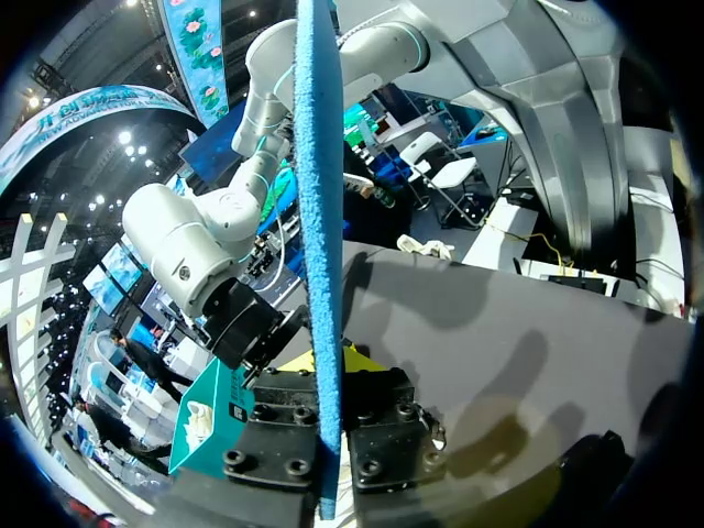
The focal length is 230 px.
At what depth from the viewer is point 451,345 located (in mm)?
333

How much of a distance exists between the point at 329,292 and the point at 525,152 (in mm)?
662

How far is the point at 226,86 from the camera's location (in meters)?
3.586

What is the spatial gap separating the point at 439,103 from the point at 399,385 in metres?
2.251

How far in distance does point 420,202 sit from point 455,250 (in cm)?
102.7

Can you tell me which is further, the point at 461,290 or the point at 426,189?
the point at 426,189

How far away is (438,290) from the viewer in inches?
17.43

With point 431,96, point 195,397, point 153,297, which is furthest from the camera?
point 153,297

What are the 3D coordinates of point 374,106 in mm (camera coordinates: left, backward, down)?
(-620, -3963, -3221)

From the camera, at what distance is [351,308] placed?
2.002 ft

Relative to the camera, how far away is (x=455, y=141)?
1812 millimetres

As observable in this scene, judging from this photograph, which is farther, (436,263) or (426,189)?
(426,189)

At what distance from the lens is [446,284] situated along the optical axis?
1.439 ft

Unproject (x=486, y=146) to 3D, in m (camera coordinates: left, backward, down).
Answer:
(-0.630, -0.794, -0.515)

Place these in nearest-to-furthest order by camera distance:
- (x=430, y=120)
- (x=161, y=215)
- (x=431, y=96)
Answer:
(x=161, y=215) → (x=431, y=96) → (x=430, y=120)

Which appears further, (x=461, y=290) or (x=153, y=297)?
(x=153, y=297)

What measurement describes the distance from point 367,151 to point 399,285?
2.396 meters

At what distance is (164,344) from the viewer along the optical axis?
4.238m

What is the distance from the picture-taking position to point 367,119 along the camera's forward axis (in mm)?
2098

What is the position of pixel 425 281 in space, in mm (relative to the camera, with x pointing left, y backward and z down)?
(-178, -490, 39)

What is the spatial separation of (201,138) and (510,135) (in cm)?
237.2

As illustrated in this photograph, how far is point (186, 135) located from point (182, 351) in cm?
523.0

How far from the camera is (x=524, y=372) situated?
0.212 meters
